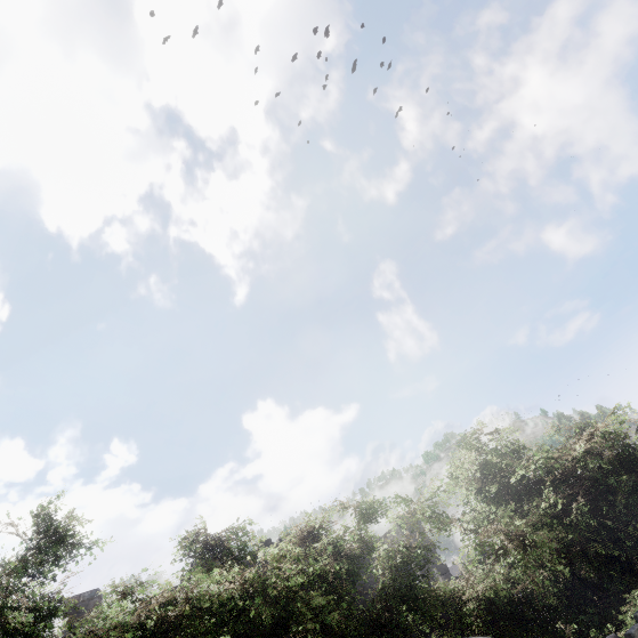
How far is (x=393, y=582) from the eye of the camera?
9.40 m

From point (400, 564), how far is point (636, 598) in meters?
7.57

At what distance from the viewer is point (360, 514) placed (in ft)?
40.4

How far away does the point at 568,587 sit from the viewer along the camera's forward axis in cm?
1306

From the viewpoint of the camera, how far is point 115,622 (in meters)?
6.94

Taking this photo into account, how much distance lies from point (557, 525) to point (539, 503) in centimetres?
151

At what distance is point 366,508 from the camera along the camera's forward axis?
12.2 meters

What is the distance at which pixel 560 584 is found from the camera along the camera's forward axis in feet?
41.8

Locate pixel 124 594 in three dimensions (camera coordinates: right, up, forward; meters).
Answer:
(-4.86, -6.99, 9.24)

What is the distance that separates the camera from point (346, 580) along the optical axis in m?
11.3

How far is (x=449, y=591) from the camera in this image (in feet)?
42.9

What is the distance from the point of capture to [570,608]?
12.5 meters

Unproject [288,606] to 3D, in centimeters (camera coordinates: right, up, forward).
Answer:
(-65, -620, 784)

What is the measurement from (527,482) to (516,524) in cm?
500

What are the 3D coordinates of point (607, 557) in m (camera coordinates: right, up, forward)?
(11.30, -9.45, 14.32)
